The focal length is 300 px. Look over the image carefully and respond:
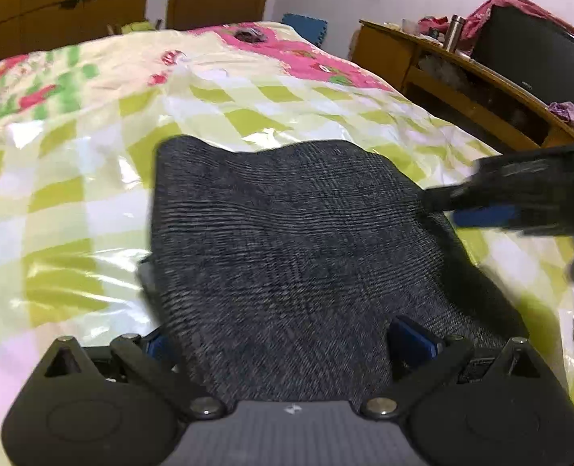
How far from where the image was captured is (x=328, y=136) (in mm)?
301

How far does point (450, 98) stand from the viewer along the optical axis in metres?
0.91

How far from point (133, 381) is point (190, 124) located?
0.26 meters

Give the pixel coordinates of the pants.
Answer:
(290, 242)

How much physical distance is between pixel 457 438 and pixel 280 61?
2.106 ft

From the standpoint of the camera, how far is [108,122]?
269 mm

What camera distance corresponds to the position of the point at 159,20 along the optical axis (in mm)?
1339

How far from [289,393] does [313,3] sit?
8.397 ft

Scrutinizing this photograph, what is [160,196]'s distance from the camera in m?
0.13

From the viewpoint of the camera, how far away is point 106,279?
0.523ft

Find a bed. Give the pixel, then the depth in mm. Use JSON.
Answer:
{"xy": [88, 137], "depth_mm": 255}

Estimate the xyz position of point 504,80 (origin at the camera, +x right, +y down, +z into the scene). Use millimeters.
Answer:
(916, -663, 884)

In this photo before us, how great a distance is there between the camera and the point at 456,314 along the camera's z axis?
0.16m

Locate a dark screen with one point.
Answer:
(538, 61)

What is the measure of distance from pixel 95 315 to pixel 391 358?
0.536 ft

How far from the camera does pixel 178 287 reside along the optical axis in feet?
0.36

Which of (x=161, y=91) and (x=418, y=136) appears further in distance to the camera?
(x=418, y=136)

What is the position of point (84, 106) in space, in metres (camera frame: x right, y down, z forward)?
(-0.259, -0.165, 0.292)

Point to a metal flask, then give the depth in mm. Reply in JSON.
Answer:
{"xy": [453, 33], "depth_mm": 896}

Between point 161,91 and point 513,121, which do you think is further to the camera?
point 513,121
